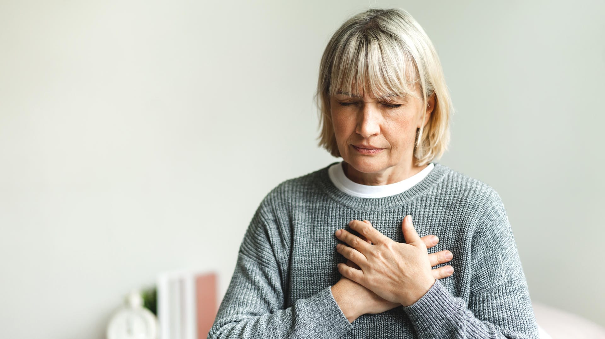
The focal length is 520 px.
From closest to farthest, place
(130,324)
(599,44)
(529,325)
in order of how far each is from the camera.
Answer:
(529,325), (599,44), (130,324)

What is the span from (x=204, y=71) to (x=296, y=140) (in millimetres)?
596

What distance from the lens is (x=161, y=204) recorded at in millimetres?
2725

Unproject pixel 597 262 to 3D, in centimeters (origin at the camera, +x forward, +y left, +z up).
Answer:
(183, -104, -33)

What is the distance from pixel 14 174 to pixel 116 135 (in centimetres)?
54

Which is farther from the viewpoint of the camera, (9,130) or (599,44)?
(9,130)

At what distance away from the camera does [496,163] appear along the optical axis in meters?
2.09

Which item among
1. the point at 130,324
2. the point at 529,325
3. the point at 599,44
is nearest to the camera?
the point at 529,325

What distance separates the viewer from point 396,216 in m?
1.18

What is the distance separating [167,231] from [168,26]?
1057 millimetres

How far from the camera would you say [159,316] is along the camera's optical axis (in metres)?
2.44

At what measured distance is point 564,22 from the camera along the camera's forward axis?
1887 mm

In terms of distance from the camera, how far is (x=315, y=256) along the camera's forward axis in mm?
1214

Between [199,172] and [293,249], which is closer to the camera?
[293,249]

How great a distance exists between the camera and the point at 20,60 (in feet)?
8.73

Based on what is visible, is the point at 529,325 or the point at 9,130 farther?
the point at 9,130

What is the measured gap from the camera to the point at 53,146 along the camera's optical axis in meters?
2.68

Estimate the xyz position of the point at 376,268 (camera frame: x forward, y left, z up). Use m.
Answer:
(1.08, -0.15, -0.21)

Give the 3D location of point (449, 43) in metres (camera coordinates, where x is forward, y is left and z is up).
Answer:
(2.19, -0.62, 0.53)

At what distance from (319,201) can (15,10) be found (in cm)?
223

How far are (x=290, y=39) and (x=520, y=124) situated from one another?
3.92 feet

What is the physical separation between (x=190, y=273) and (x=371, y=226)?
65.6 inches

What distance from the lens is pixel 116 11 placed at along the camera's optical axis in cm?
266
